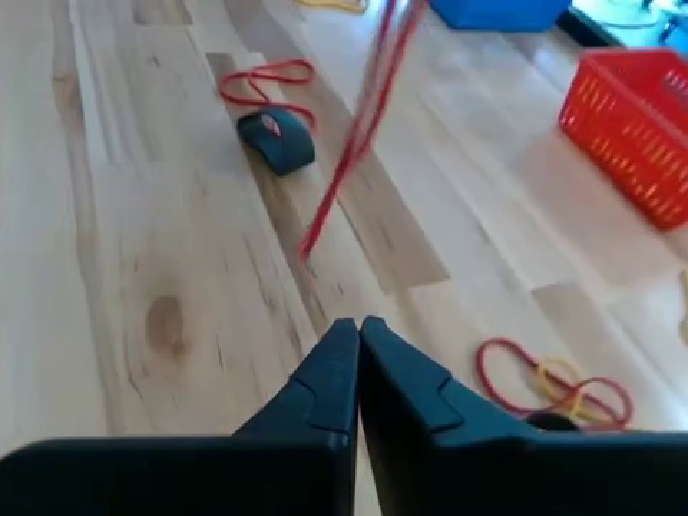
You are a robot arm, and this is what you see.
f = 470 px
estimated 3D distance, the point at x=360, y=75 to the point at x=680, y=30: 145 inches
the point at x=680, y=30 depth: 121 inches
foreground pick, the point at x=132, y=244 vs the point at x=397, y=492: the point at x=397, y=492
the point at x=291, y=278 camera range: 9 inches
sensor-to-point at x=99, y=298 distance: 8 inches
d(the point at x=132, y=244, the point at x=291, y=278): 3 inches
